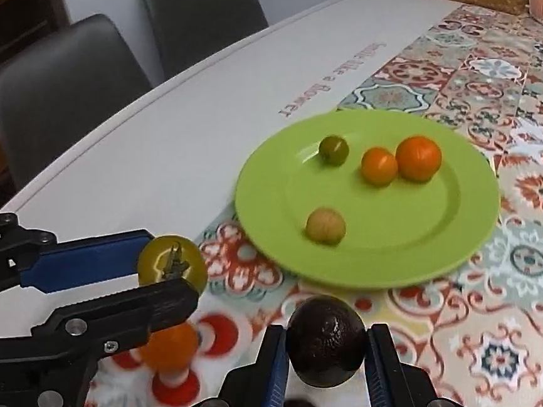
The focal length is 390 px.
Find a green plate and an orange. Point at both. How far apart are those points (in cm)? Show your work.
Green plate: at (406, 231), depth ≈ 29.5 cm
Orange: at (420, 158), depth ≈ 31.3 cm
Difference in the image plane ≈ 6.3 cm
Depth difference = 31.3 − 29.5 = 1.8 cm
Total distance = √(difference in the image plane² + depth difference²) = √(6.3² + 1.8²) = 6.6 cm
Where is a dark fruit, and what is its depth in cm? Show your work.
Location: (326, 333)
Edges: (303, 303), (348, 379)
Apparent size = √((348 − 303)² + (379 − 303)²) = 88 px
Real size ≈ 2.8 cm
Distance = focal length × real size ÷ apparent size = 390 × 2.8 ÷ 88 = 12.4 cm
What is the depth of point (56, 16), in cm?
72.5
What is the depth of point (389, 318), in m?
0.250
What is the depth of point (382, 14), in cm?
72.1
